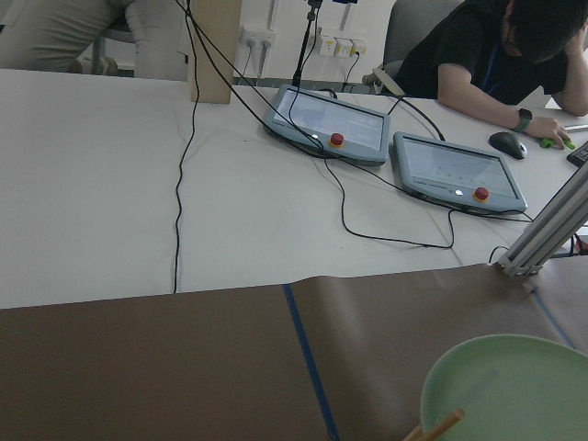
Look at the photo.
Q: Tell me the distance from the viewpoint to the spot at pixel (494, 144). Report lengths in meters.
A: 1.203
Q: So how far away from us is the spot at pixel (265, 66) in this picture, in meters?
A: 2.468
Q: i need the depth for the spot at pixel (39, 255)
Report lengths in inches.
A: 25.4
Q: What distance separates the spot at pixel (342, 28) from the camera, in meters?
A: 2.429
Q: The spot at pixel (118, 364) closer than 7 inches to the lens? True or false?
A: false
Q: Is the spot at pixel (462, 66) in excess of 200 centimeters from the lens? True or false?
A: false
